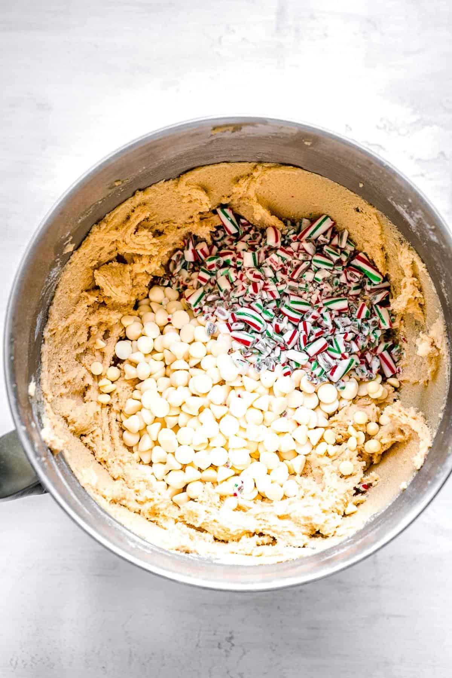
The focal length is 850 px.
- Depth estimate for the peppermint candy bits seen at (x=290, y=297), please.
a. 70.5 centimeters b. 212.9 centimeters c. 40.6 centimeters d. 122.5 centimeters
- c
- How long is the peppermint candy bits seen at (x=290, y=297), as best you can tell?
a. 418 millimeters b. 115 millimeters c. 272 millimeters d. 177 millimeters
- b
